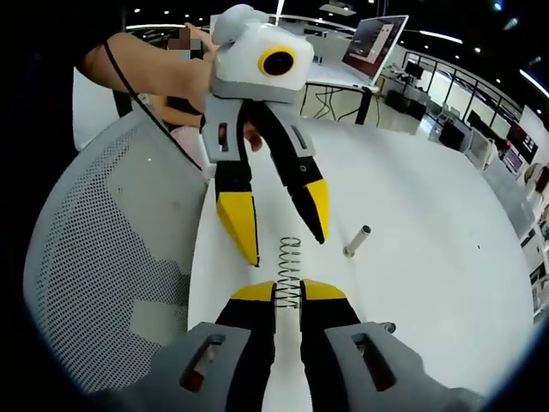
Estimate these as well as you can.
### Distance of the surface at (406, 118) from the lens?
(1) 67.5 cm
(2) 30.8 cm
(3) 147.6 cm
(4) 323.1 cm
(4)

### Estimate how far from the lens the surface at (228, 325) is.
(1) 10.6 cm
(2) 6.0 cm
(2)

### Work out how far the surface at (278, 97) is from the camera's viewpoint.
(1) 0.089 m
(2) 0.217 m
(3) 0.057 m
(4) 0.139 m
(4)

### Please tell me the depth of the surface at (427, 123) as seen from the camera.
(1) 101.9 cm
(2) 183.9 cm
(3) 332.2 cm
(3)

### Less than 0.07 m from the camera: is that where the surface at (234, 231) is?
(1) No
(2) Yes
(1)

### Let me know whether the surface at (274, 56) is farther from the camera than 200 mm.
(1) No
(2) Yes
(1)

